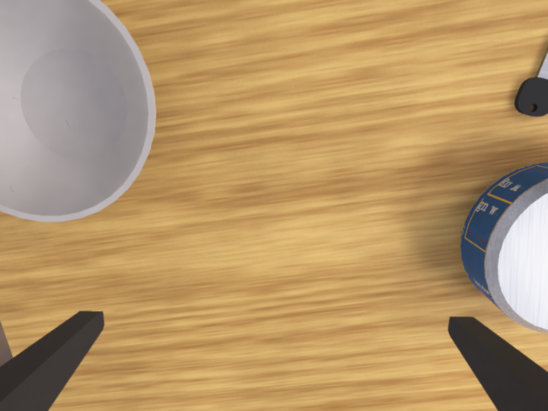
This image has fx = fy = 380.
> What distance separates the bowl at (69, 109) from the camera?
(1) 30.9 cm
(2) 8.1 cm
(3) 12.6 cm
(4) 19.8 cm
(4)
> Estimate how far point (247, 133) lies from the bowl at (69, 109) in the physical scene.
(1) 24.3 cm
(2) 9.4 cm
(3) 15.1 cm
(2)
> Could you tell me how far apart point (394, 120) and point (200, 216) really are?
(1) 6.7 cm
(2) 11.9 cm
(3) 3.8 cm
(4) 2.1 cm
(2)
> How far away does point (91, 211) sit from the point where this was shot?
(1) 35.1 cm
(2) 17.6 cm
(2)
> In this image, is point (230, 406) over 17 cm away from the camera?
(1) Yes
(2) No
(1)
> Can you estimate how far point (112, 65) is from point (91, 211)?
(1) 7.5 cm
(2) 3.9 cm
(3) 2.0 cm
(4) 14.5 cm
(1)
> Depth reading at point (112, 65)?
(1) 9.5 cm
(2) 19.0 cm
(2)
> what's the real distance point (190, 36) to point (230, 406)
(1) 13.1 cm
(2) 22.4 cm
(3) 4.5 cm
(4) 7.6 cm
(2)
